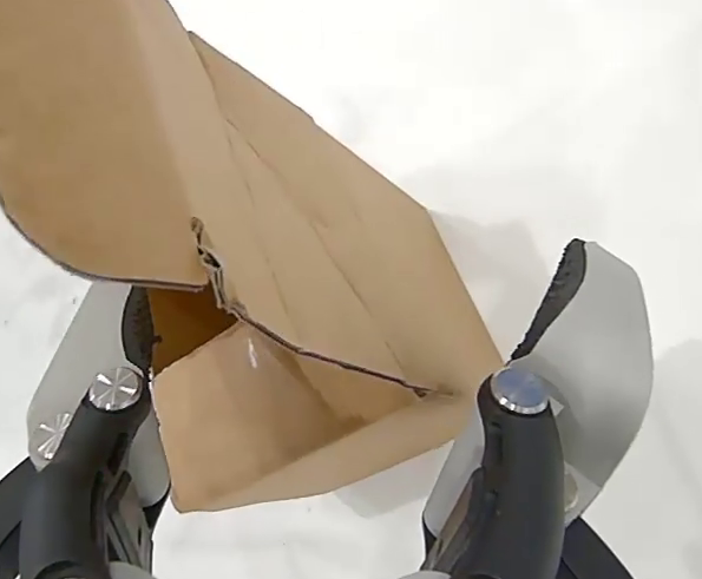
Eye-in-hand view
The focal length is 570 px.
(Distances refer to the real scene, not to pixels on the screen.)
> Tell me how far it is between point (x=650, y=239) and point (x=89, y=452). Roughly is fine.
About 0.17 m.
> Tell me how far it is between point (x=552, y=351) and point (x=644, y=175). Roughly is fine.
About 0.12 m.
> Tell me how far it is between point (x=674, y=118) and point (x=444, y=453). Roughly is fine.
About 0.13 m.
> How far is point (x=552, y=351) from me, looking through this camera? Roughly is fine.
About 0.09 m.
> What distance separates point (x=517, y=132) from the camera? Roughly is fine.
About 0.21 m.
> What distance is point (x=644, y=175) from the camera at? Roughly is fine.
About 0.18 m.
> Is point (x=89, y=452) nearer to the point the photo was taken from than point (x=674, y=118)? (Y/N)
Y.
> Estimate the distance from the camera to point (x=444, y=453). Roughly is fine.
About 0.20 m.
